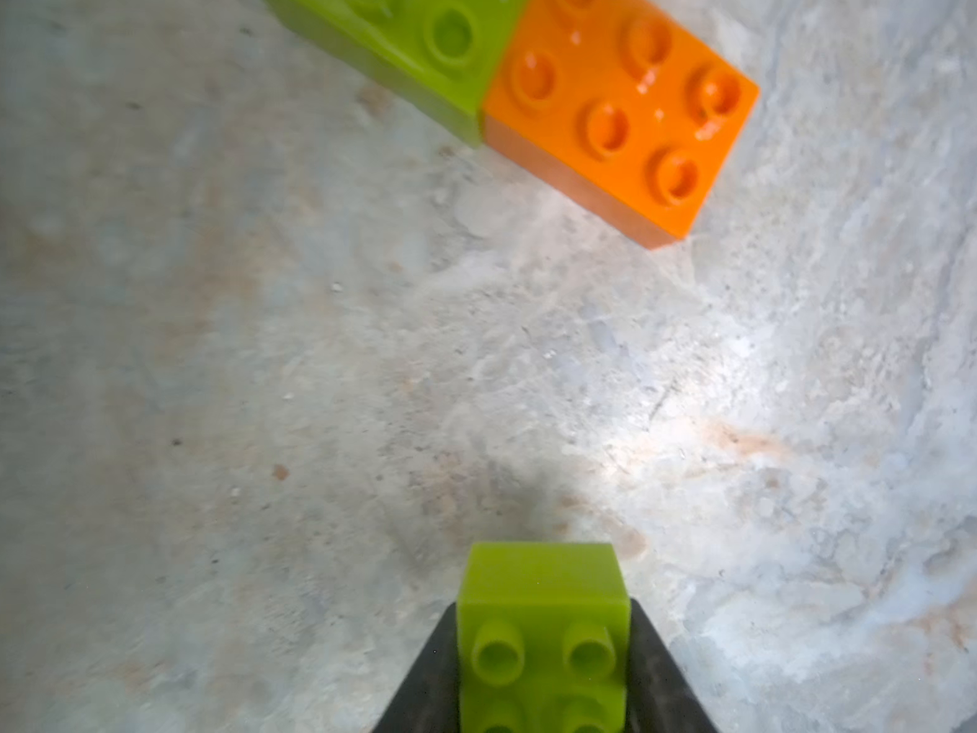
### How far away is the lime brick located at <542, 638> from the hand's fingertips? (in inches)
The straight-line distance between the gripper tips and the lime brick located at <542, 638> is 0.9 in.

